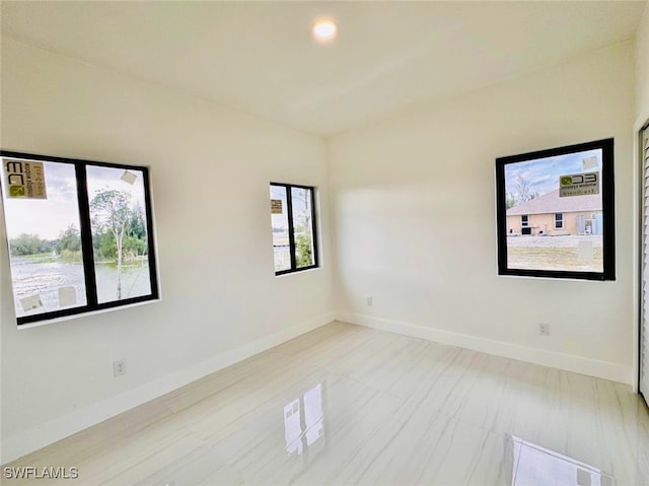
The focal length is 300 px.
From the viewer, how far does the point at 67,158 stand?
7.41 ft

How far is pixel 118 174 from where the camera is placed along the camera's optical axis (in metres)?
2.55

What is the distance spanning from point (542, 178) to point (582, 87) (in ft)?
2.57

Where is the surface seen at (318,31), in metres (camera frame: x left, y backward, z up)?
(0.04, -2.08, 1.46)

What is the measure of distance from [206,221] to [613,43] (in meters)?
3.84

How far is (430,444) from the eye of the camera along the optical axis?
195 cm

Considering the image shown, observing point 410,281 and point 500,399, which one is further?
point 410,281

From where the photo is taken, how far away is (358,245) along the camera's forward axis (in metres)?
4.24

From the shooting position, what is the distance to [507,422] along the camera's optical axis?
212cm

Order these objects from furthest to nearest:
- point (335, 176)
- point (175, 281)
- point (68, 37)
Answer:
point (335, 176)
point (175, 281)
point (68, 37)

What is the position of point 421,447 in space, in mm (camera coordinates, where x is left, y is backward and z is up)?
(-622, -1924, -1316)

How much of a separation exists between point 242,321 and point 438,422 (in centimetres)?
216

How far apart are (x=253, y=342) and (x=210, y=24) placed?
9.79 ft

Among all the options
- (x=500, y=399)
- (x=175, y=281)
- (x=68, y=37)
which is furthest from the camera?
(x=175, y=281)

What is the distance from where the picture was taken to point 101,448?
2047 mm

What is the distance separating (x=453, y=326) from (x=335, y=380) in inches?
62.1

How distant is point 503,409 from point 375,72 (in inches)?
116

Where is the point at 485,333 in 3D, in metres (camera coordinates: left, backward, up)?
(-1.74, -3.25, -0.98)

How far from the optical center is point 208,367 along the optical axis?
3035 millimetres

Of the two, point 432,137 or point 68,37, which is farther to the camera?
point 432,137

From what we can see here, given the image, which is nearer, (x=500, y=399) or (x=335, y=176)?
(x=500, y=399)

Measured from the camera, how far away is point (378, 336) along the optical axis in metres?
3.86

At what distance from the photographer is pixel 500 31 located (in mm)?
2172
